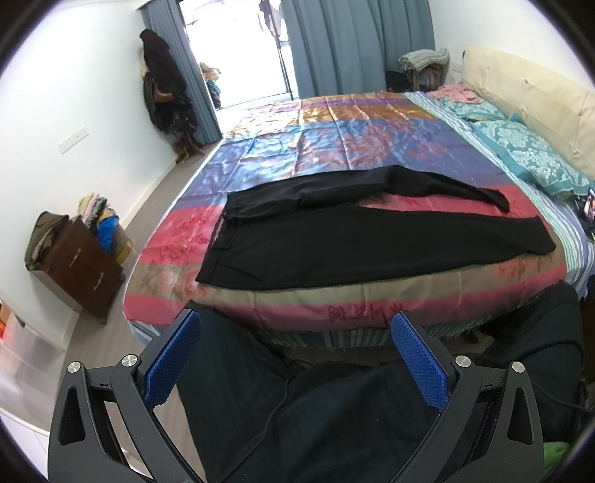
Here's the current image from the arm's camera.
(1) What depth does the camera see the point at (283,276) at (centimetres)? A rough figure will do. Write numbers in words.
Solution: Forty-five centimetres.
(2) Give me the direct distance from the point at (419,107) to the point at (202,98). Answer in centimetres. A rough figure will do. Write numbers in words.
Solution: Two hundred fifty-two centimetres.
(3) Which lies at a shorter distance from the camera: the point at (112,177) or the point at (419,107)?
Solution: The point at (419,107).
(4) Depth of the point at (441,168) from the viewer (centimetres)? A rough figure will do. Write numbers in words.
Solution: Sixty-six centimetres.
